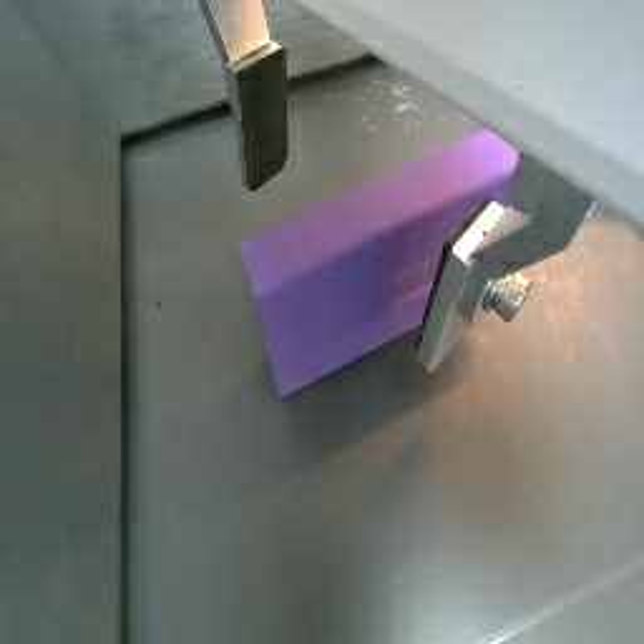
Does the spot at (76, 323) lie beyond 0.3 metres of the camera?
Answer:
No.
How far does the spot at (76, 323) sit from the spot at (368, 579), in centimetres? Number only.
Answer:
13.6
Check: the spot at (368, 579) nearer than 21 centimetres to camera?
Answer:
Yes.
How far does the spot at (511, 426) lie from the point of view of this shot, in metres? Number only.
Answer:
0.150
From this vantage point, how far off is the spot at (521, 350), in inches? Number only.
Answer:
6.5
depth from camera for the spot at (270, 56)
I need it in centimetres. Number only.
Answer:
13.3
